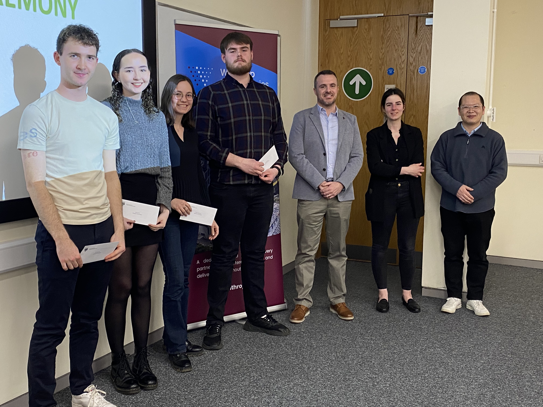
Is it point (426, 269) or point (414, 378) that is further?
point (426, 269)

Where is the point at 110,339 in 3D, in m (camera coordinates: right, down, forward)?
(-0.79, 0.66, 2.34)

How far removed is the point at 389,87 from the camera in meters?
4.69

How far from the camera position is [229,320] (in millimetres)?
3250

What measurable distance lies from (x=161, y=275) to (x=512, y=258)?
3538 millimetres

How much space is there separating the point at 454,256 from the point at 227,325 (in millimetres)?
1736

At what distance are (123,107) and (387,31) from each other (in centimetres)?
326

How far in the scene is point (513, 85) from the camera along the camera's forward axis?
4590mm

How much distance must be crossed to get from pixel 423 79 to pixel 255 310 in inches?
112

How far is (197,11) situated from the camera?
310 cm

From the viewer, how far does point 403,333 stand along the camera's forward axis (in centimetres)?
308

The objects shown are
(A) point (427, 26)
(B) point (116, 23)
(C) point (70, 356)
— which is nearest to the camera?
(C) point (70, 356)

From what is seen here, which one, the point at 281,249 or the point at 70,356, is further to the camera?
the point at 281,249

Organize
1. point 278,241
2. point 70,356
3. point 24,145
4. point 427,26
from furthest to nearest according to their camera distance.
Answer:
1. point 427,26
2. point 278,241
3. point 70,356
4. point 24,145

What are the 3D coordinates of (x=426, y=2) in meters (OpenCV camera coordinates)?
(1.45, -1.88, 4.49)

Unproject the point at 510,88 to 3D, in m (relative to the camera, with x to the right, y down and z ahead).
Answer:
(2.29, -1.11, 4.61)

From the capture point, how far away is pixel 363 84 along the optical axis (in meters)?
4.79

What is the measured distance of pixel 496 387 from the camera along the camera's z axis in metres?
2.42

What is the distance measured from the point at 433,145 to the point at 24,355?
3056 millimetres

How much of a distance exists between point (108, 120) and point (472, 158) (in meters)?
2.47

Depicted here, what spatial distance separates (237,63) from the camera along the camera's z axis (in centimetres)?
279

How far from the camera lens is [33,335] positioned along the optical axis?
1934 millimetres
